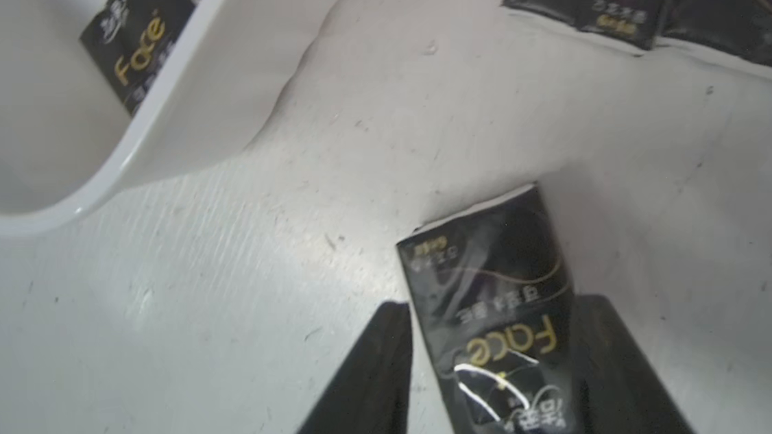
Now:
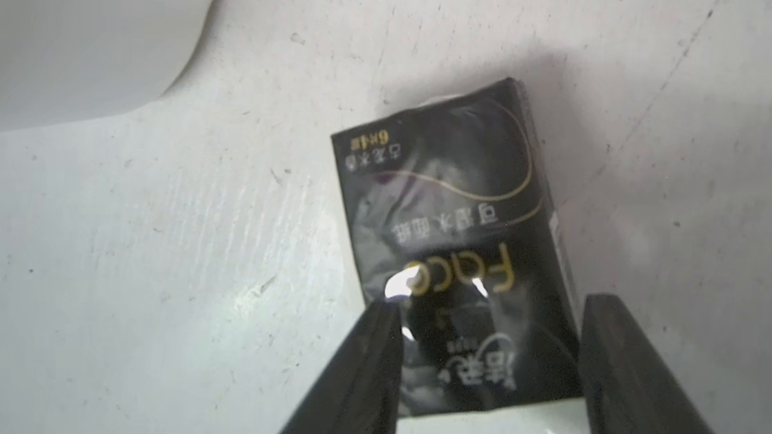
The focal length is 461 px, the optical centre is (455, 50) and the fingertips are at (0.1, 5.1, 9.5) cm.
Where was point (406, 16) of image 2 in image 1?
[462, 125]
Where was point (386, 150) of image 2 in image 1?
[445, 252]
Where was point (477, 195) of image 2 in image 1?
[521, 280]
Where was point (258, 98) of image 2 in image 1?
[318, 171]
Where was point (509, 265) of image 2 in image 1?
[552, 331]
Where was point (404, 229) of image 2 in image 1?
[465, 313]
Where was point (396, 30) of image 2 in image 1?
[452, 135]
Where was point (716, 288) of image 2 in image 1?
[688, 369]
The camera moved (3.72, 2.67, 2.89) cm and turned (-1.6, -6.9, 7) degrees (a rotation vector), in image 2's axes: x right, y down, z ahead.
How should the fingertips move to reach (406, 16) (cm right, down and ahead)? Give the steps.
Match in image 1: (462, 125)
Lens distortion: small
Corrected for the turn = (462, 125) rotated by (1.6, 6.9, -7) degrees = (526, 108)
Shift in x = 526 - 406 = 120 px
Pixels from centre = 526 - 455 = 71 px
Depth = (focal length * move right - pixels from centre * move ahead) / shift = (461 * 3.72 - 71 * 2.89) / 120 = (1714.92 - 205.19) / 120 = 1509.73 / 120 = 12.6 cm
Right of the camera = (x - centre x) * depth / focal length = (406 - 455) * 12.6 / 461 = -1.3 cm
Down from the camera = (y - centre y) * depth / focal length = (16 - 50) * 12.6 / 461 = -0.9 cm
Offset = (right, down, depth) - fingertips = (-1.3, -0.9, 12.6) - (0.1, 5.1, 9.5) = (-1.4, -6.0, 3.1) cm
Would the fingertips close on that exact spot? no
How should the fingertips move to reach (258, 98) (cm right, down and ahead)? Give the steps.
Match in image 1: (318, 171)
Lens distortion: small
Corrected for the turn = (318, 171) rotated by (1.6, 6.9, -7) degrees = (392, 166)
Shift in x = 392 - 258 = 134 px
Pixels from centre = 392 - 455 = -63 px
Depth = (focal length * move right - pixels from centre * move ahead) / shift = (461 * 3.72 - (-63) * 2.89) / 134 = (1714.92 - (-182.07)) / 134 = 1896.99 / 134 = 14.2 cm
Right of the camera = (x - centre x) * depth / focal length = (258 - 455) * 14.2 / 461 = -6.1 cm
Down from the camera = (y - centre y) * depth / focal length = (98 - 50) * 14.2 / 461 = 1.5 cm
Offset = (right, down, depth) - fingertips = (-6.1, 1.5, 14.2) - (0.1, 5.1, 9.5) = (-6.2, -3.6, 4.7) cm
Would the fingertips close on that exact spot? no
